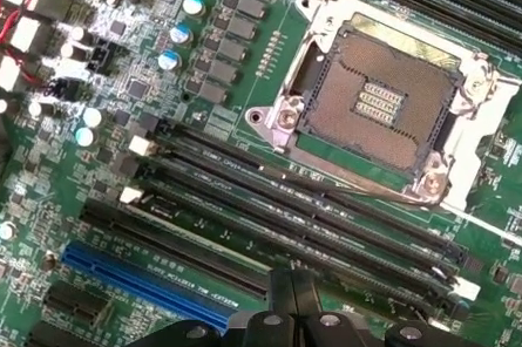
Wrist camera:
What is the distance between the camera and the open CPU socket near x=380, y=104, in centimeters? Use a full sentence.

Seen from the camera, the open CPU socket near x=380, y=104 lies at a depth of 20.6 cm.

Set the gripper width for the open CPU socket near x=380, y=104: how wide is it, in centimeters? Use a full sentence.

For the open CPU socket near x=380, y=104, the width is 8.7 cm.

